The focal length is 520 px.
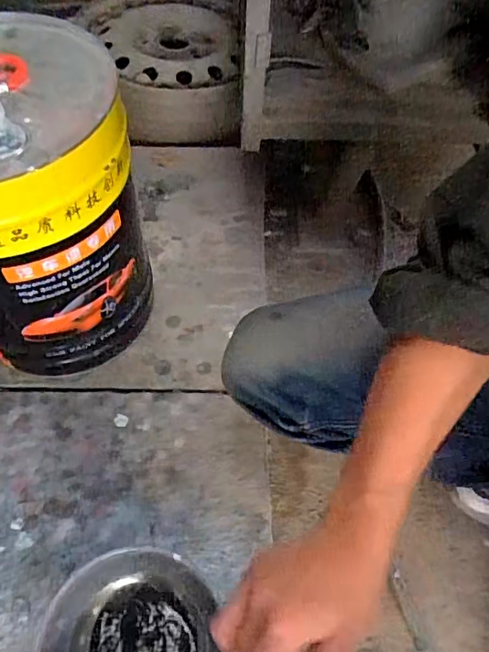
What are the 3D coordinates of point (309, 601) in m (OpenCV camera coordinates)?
(0.040, 0.175, 0.323)

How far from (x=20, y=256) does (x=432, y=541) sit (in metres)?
0.583

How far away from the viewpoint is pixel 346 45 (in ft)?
2.515

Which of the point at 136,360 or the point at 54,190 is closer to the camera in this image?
the point at 54,190

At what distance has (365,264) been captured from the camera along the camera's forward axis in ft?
2.888

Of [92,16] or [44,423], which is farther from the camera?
[92,16]

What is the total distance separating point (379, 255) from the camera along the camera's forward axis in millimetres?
888

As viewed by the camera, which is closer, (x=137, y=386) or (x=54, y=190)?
(x=54, y=190)

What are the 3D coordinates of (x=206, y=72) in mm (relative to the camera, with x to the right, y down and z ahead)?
(-68, -437, 904)

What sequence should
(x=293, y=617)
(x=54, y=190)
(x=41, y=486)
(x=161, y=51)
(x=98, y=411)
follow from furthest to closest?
(x=161, y=51)
(x=98, y=411)
(x=41, y=486)
(x=54, y=190)
(x=293, y=617)

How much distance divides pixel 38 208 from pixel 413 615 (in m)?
0.610

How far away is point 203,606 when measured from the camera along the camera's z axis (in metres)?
0.513

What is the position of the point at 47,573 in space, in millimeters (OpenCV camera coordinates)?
(-214, 269, 537)

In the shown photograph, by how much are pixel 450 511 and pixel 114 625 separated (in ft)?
1.402

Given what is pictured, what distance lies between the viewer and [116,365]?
696mm

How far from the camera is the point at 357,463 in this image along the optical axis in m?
0.373

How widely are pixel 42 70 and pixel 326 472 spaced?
0.575 meters

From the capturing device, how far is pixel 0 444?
2.048 feet

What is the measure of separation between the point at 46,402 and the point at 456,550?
0.552 m

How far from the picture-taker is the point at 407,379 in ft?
1.187

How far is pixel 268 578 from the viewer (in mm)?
336

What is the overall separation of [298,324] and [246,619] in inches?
10.25

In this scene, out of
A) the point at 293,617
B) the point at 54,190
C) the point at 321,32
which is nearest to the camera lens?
the point at 293,617
